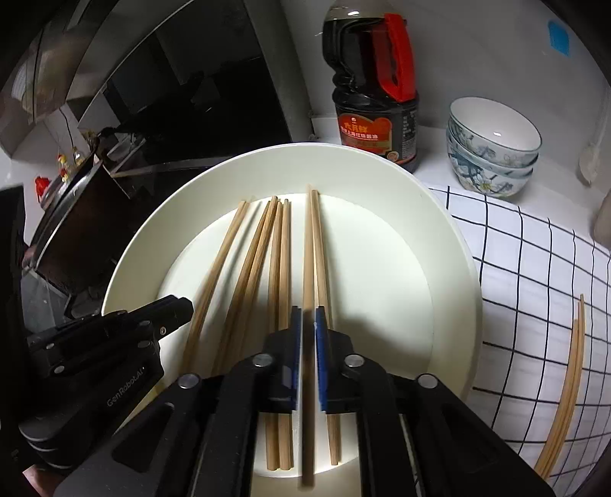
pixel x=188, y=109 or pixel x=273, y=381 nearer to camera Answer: Pixel x=273, y=381
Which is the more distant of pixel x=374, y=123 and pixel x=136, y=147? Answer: Pixel x=136, y=147
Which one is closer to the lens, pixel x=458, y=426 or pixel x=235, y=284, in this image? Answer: Pixel x=458, y=426
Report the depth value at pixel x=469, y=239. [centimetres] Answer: 19.2 centimeters
